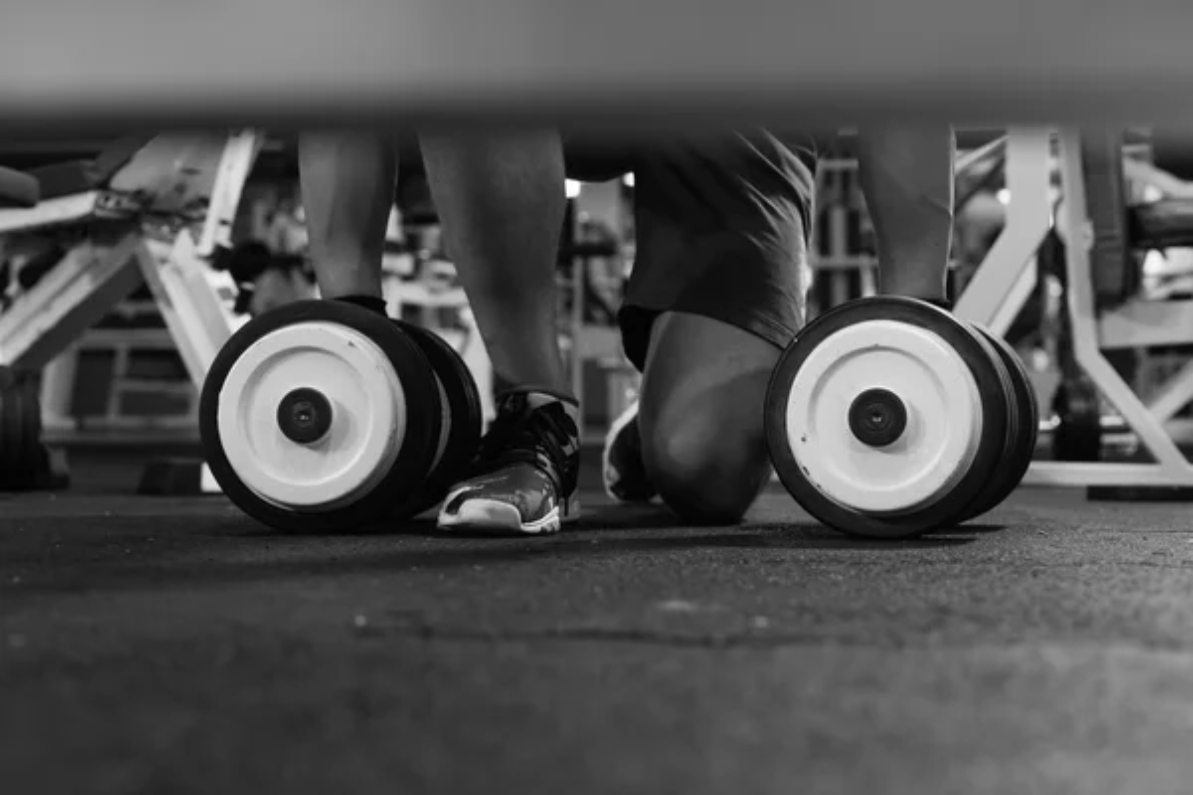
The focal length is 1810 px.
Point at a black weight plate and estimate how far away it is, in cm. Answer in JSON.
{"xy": [947, 336], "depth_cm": 168.9}
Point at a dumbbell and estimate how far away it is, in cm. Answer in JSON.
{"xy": [337, 418], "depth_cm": 175.9}
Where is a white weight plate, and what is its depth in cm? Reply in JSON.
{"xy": [921, 436], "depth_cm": 168.8}
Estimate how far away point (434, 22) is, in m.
0.89
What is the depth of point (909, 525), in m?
1.70
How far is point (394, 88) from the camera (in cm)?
89.0
